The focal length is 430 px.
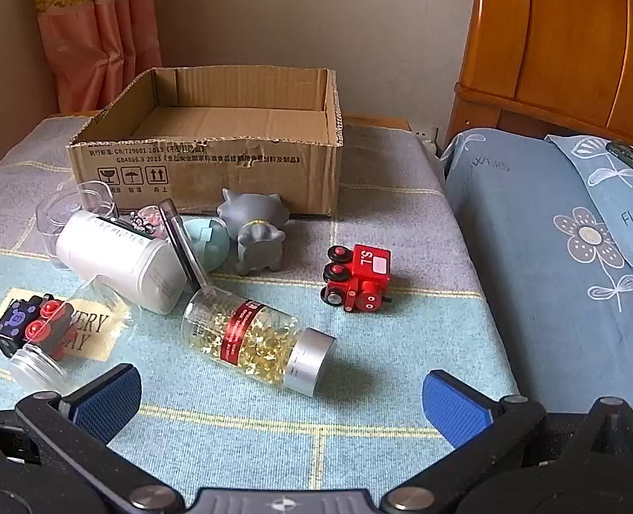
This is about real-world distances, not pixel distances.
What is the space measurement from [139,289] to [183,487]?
0.13 meters

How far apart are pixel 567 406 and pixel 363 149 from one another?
38.6 centimetres

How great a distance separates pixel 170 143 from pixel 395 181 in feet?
0.81

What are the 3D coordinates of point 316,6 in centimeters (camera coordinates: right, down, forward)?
(1.0, -59.6, 93.2)

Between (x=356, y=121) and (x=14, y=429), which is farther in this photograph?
(x=356, y=121)

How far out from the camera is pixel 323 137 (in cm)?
51.5

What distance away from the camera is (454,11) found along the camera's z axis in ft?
2.95

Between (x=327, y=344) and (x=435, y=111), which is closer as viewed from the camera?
(x=327, y=344)

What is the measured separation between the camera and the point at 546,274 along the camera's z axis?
1.805 feet

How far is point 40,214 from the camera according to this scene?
15.46 inches

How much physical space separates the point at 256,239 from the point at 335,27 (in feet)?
2.75

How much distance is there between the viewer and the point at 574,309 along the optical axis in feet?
1.66

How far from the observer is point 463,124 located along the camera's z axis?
897 millimetres

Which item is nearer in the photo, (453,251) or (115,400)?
(115,400)

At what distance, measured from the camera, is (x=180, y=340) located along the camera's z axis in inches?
11.70

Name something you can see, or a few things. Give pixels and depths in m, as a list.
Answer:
- open cardboard box (210, 148): 0.361 m
- capsule bottle (257, 336): 0.256 m
- white bottle (119, 260): 0.270 m
- red toy train (357, 277): 0.325 m

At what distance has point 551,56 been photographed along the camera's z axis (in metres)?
0.76

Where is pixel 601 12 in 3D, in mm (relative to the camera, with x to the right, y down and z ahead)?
(625, -527, 692)
